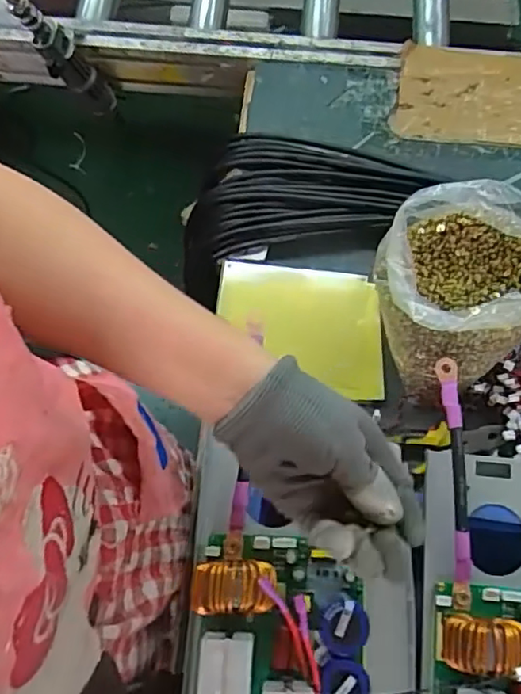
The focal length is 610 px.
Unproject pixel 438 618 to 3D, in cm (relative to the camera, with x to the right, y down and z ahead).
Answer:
(13.5, 20.4, 46.2)

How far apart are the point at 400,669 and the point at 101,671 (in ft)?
0.725

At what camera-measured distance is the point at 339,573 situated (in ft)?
1.548

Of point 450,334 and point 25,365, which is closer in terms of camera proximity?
point 25,365

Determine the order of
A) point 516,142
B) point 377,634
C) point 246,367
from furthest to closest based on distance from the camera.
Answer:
point 516,142
point 377,634
point 246,367

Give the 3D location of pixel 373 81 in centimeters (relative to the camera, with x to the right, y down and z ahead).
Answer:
(13.8, -32.3, 71.4)

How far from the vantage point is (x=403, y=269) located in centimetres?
50.4

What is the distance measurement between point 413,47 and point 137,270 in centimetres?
54.1

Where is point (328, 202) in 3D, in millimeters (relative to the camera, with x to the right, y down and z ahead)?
(75, -158, 652)

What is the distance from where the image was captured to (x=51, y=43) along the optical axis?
69.1 centimetres

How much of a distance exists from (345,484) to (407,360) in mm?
246

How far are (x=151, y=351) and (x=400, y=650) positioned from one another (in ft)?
0.983

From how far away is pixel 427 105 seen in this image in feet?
2.312

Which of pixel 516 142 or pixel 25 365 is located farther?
pixel 516 142

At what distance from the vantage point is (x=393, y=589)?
473 millimetres

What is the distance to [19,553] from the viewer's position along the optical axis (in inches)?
9.45

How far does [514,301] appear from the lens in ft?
1.616

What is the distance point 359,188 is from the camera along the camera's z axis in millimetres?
654

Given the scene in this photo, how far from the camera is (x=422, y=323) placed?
0.513 meters

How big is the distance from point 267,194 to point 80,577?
1.516 feet

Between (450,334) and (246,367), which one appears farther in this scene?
(450,334)

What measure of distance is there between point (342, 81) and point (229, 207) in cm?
21.3

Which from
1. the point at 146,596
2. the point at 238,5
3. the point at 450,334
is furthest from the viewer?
the point at 238,5
